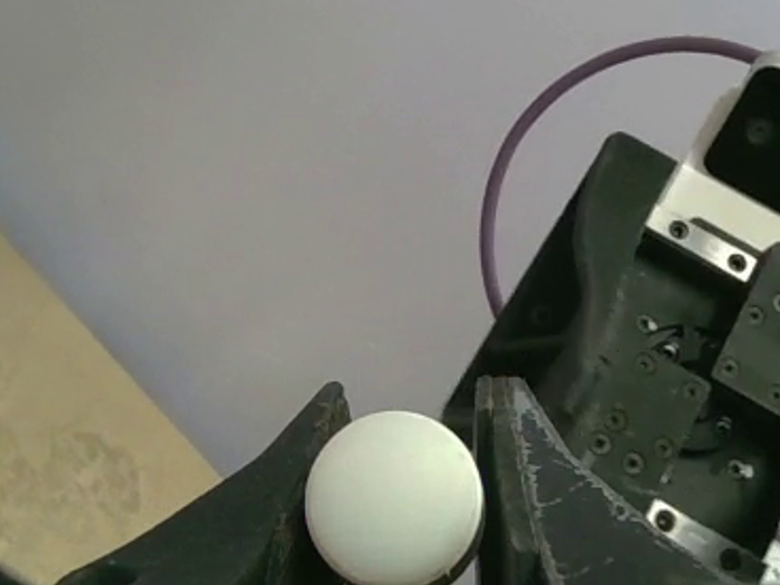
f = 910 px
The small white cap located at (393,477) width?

Roughly 0.020 m.

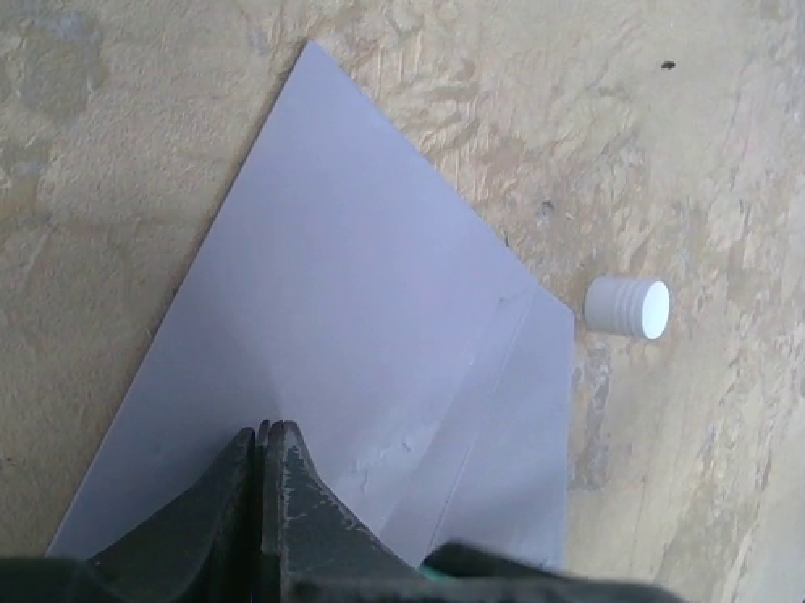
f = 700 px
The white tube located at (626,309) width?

Roughly 0.019 m.

